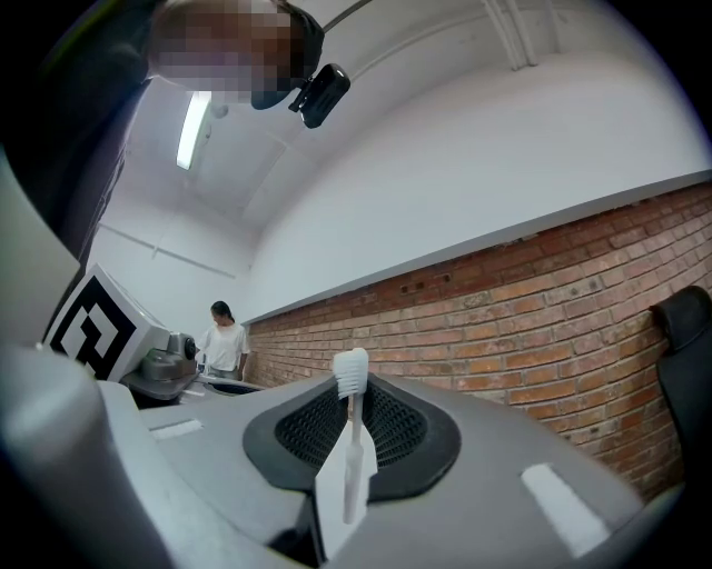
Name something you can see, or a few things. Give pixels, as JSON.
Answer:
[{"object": "toothbrush", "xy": [355, 445]}]

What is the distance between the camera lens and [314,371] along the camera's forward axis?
3.163ft

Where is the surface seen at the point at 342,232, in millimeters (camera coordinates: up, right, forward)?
(310, -86, 971)

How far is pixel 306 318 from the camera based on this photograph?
119.2 centimetres

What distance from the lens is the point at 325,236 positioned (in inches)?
43.12

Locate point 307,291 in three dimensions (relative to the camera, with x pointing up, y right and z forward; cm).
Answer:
(-4.2, -30.7, 102.9)

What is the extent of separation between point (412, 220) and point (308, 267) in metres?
0.731

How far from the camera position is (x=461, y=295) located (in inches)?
22.40

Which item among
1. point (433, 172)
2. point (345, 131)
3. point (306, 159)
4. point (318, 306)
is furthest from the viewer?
point (306, 159)

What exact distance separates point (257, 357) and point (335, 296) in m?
1.358

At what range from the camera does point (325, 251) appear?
1.029 meters

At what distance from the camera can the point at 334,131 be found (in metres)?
1.395

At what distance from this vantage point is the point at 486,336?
1.528ft

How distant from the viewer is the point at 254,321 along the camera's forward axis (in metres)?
1.839

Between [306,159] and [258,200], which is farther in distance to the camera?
[258,200]

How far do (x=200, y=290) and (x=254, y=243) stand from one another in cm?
117.5

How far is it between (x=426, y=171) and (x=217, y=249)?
2.956 meters

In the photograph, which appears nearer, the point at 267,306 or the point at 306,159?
the point at 267,306
